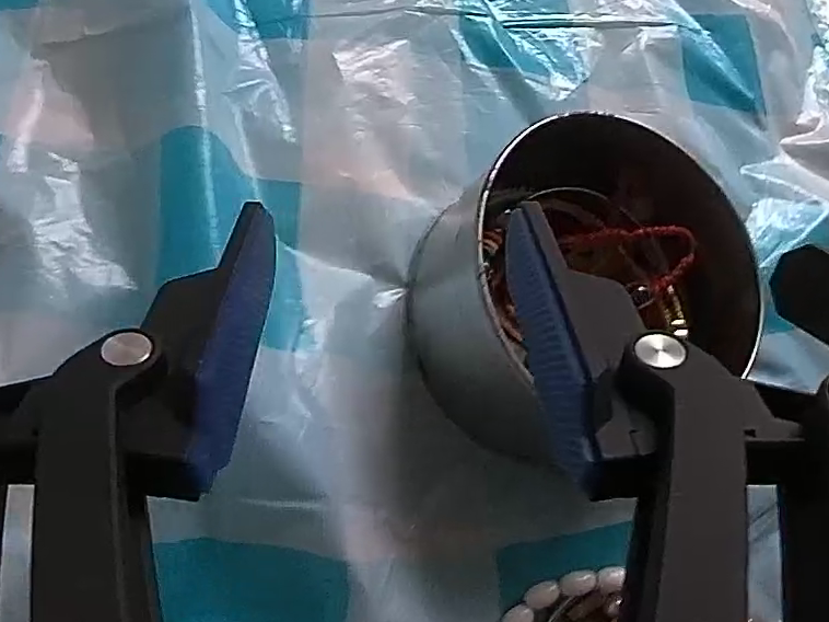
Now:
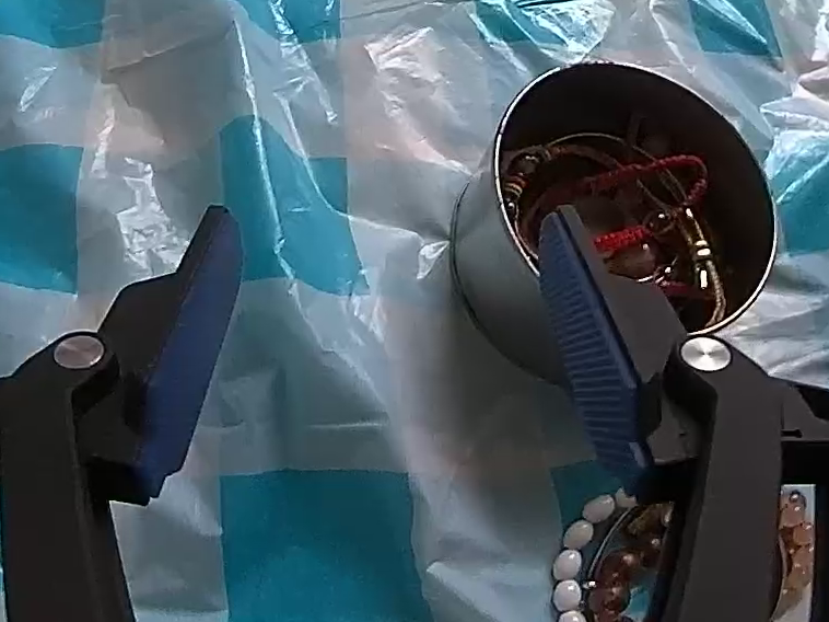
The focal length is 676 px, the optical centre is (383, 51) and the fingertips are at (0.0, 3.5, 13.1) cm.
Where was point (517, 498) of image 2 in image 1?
[457, 579]
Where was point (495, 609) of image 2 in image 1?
out of view
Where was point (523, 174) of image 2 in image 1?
[500, 230]
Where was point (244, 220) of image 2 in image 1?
[179, 250]
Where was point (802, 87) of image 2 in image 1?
[784, 151]
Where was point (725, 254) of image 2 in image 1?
[703, 336]
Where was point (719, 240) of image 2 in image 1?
[697, 319]
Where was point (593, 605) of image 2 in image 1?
out of view
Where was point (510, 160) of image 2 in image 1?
[490, 210]
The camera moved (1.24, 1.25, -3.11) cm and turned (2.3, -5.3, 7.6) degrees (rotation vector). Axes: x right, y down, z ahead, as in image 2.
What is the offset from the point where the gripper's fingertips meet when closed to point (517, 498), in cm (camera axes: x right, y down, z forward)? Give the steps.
In image 1: (457, 579)
Lens distortion: too large to triangulate
Depth by eye ≈ 16.2 cm
Right of the camera ≈ 3.9 cm
Down from the camera ≈ 12.9 cm
Offset = (right, down, depth) - fingertips = (3.9, 12.9, 16.2) - (0.0, 3.5, 13.1) = (3.9, 9.4, 3.1) cm
Would the fingertips close on that exact spot? no
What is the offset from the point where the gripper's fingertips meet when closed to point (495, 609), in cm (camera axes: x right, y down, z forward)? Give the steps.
In image 1: out of view, so can't triangulate
Depth by eye ≈ 12.9 cm
Right of the camera ≈ 2.9 cm
Down from the camera ≈ 14.5 cm
Offset = (right, down, depth) - fingertips = (2.9, 14.5, 12.9) - (0.0, 3.5, 13.1) = (2.9, 11.0, -0.2) cm
Would the fingertips close on that exact spot? no
